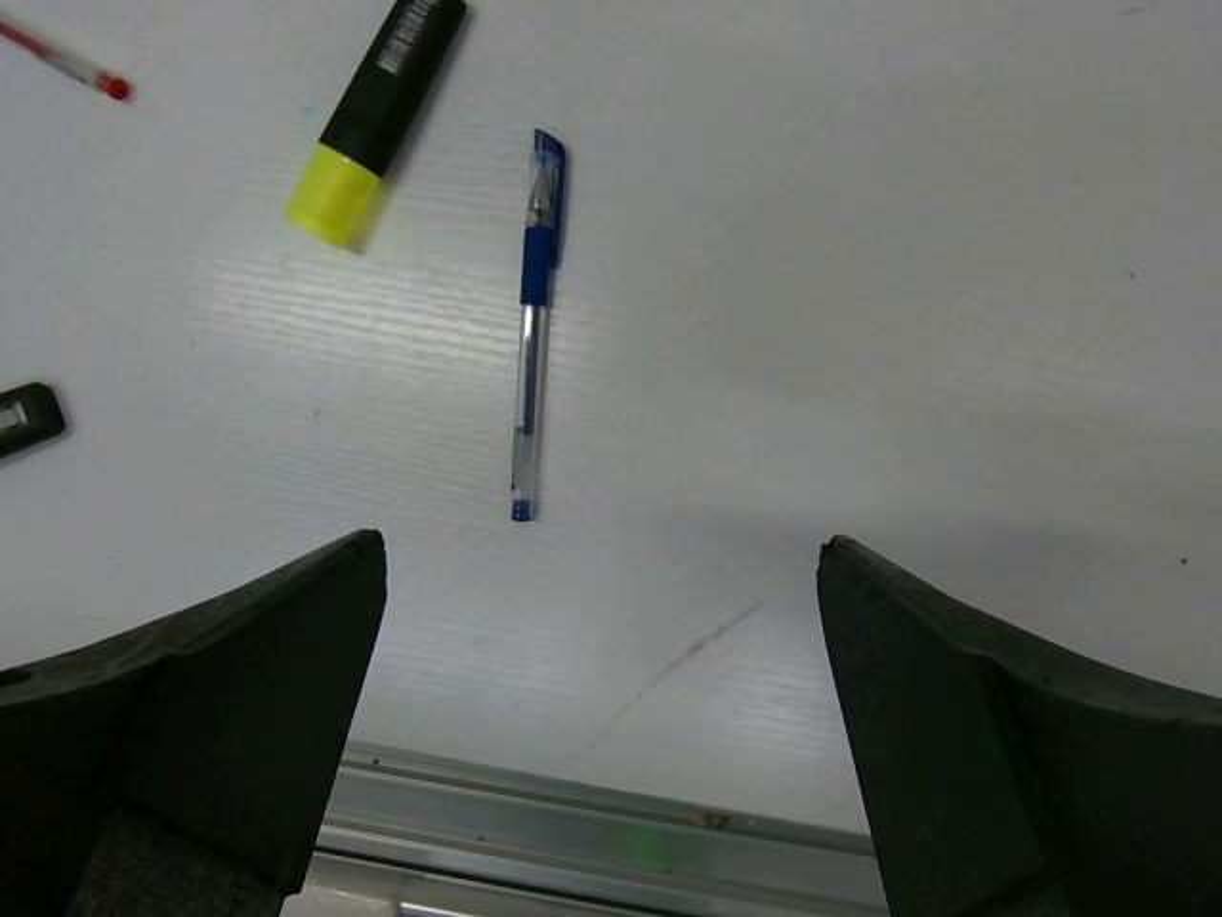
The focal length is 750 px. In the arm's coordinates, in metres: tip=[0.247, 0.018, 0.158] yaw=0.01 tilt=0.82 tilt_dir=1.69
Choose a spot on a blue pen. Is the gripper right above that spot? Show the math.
Blue pen: at (545, 211)
Going straight down, the gripper lands at: (658, 481)
Error right in the image ≈ -0.042 m
Error up in the image ≈ 0.101 m
Image right, in the arm's axes = (cos(yaw), sin(yaw)) = (cos(0.01), sin(0.01)) = (1.000, 0.010)
Image up, in the arm's axes = (-sin(yaw), cos(yaw)) = (-0.010, 1.000)
Move = error right × image right + error up × image up = -0.042 × (1.000, 0.010) + 0.101 × (-0.010, 1.000) = (-0.043, 0.101) m
Goal = tip + move = (0.247, 0.018) + (-0.043, 0.101) = (0.204, 0.119) m
Distance to move = √((-0.043)² + 0.101²) = 0.110 m
Lined up (within 0.02 m)? 0.110 ≥ 0.02, so no
